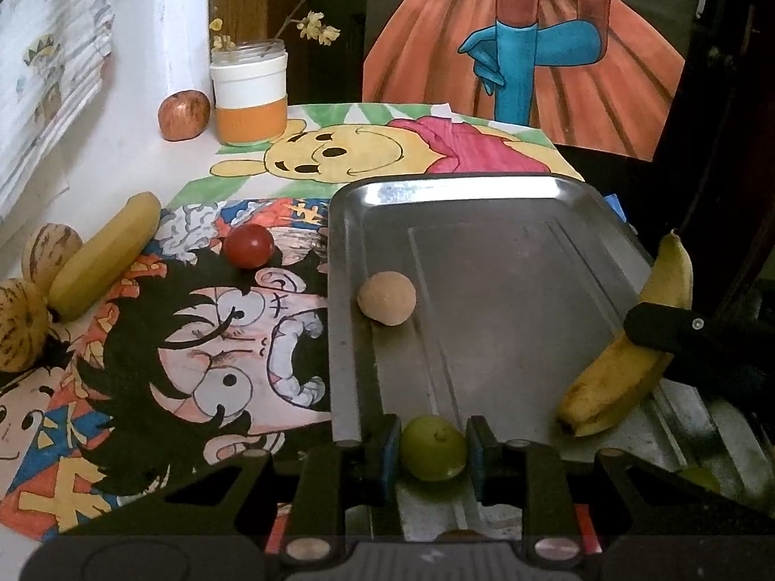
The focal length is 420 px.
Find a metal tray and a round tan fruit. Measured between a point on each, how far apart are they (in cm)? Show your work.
Metal tray: at (486, 195), depth: about 31.6 cm
Round tan fruit: at (386, 298), depth: about 20.5 cm
Gap in the image plane: about 10.8 cm
Depth gap = 31.6 - 20.5 = 11.1 cm
Total distance = sqrt(gap in the image plane^2 + depth gap^2) = sqrt(10.8^2 + 11.1^2) = 15.5 cm
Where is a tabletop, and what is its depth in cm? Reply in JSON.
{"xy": [126, 156], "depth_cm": 35.5}
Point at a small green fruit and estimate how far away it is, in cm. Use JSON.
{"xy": [434, 449], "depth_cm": 14.4}
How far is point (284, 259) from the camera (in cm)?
25.8
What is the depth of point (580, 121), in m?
0.708
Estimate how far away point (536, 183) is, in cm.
32.0
